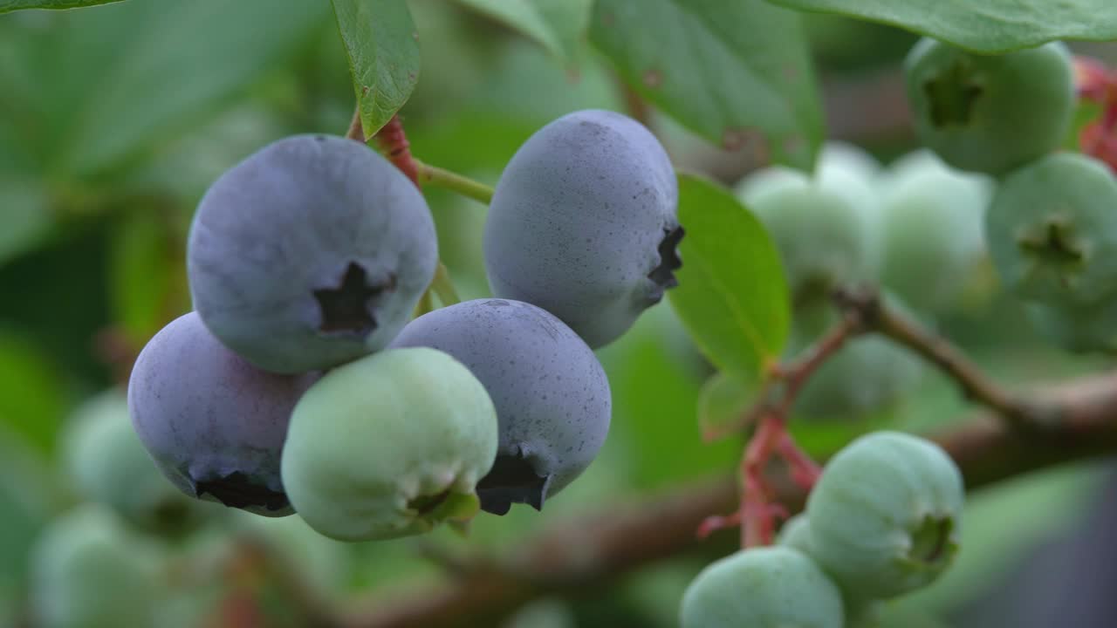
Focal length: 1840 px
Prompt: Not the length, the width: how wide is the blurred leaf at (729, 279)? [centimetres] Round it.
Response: About 1 centimetre.

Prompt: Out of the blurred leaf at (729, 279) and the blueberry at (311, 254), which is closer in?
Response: The blueberry.

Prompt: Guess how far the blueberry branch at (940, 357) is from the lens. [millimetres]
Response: About 152 millimetres.

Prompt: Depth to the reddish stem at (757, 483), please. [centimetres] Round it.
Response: About 14 centimetres.

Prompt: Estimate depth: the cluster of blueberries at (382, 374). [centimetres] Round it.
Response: About 10 centimetres.

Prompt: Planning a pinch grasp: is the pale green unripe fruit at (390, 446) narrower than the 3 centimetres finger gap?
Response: Yes.

